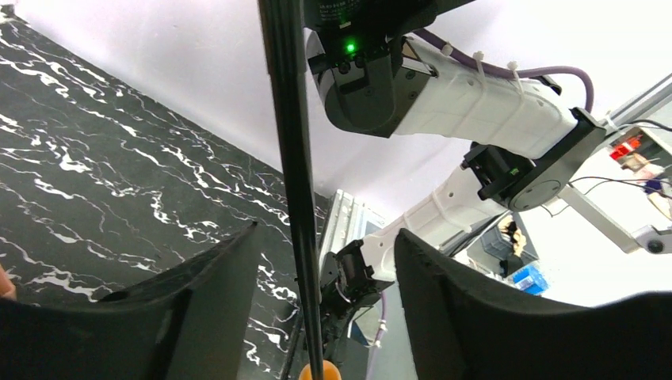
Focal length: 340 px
(1) Between the spot at (463, 248) and the spot at (238, 85), which is further from where the shot was taken?
Solution: The spot at (463, 248) sits farther back.
(2) depth of the spot at (265, 298)
Use mm.
Solution: About 540 mm from the camera.
(3) i need the depth for the spot at (144, 358)
Use mm.
Solution: Maybe 61 mm.
